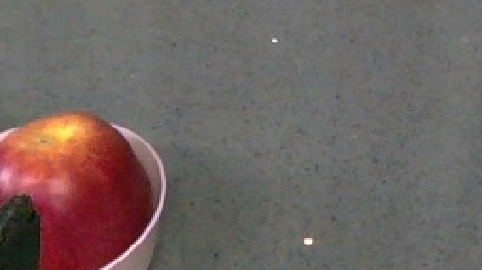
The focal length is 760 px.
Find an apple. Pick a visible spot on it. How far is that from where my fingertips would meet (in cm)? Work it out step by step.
Where the fingertips would meet: pixel (346, 217), depth ≈ 10.0 cm
Apple: pixel (87, 185), depth ≈ 34.2 cm
Forward = object depth - fingertip depth = 34.2 - 10.0 = 24.2 cm
Right of the fingertips ≈ -9.9 cm
Down from the fingertips ≈ 4.0 cm
Distance = sqrt(forward^2 + right^2 + down^2) = sqrt(24.2^2 + (-9.9)^2 + 4.0^2) = 26.5 cm
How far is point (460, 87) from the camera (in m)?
0.52
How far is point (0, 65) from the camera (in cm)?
54.6
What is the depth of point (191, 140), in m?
0.47
